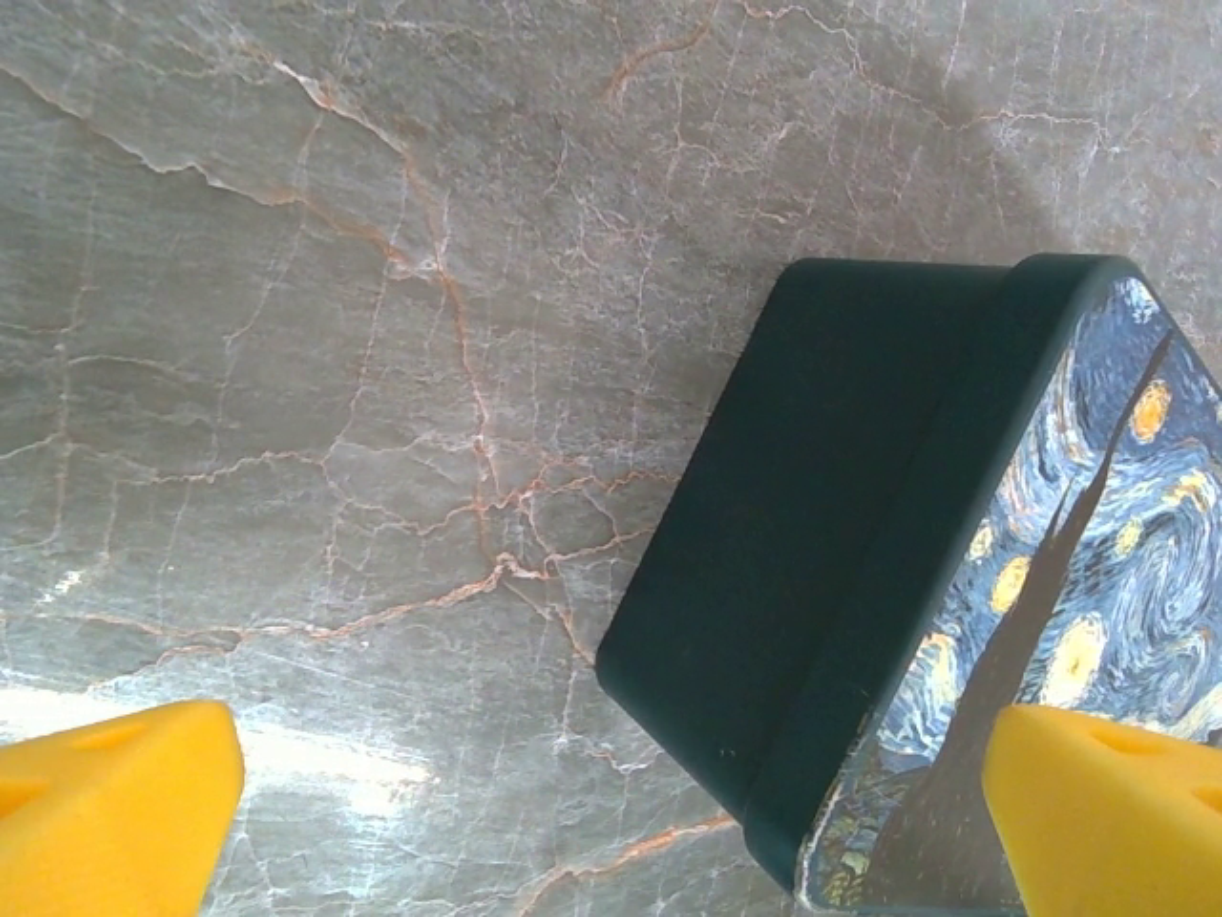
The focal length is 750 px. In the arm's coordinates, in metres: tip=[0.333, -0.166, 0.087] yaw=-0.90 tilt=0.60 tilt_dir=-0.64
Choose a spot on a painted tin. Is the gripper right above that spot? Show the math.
Painted tin: pixel (821, 516)
Going straight down, the gripper lands at: (411, 540)
Error right in the image ≈ 0.070 m
Error up in the image ≈ 0.004 m
Image right, in the arm's axes = (cos(yaw), sin(yaw)) = (cos(-0.90), sin(-0.90)) = (0.622, -0.783)
Image up, in the arm's axes = (-sin(yaw), cos(yaw)) = (0.783, 0.622)
Move = error right × image right + error up × image up = 0.070 × (0.622, -0.783) + 0.004 × (0.783, 0.622) = (0.047, -0.052) m
Goal = tip + move = (0.333, -0.166) + (0.047, -0.052) = (0.380, -0.218) m
Length of the move = √(0.047² + (-0.052)²) = 0.070 m
Lined up (within 0.02 m)? 0.070 ≥ 0.02, so no
